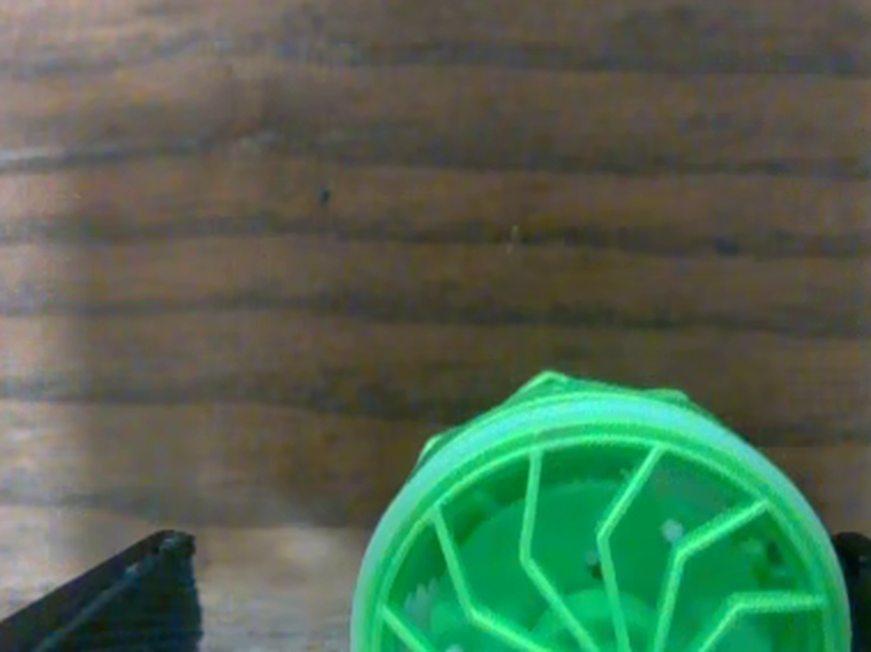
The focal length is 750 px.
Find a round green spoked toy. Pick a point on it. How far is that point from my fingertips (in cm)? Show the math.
Where the fingertips would meet: pixel (488, 575), depth: about 9.5 cm
Round green spoked toy: pixel (600, 581), depth: about 7.4 cm
Ahead = object depth - fingertip depth = 7.4 - 9.5 = -2.1 cm
Right of the fingertips: about 1.1 cm
Down from the fingertips: about -0.7 cm
Distance = sqrt(ahead^2 + right^2 + down^2) = sqrt((-2.1)^2 + 1.1^2 + (-0.7)^2) = 2.5 cm
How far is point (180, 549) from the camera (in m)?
0.093
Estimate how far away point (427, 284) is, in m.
0.097
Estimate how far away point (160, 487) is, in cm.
10.1
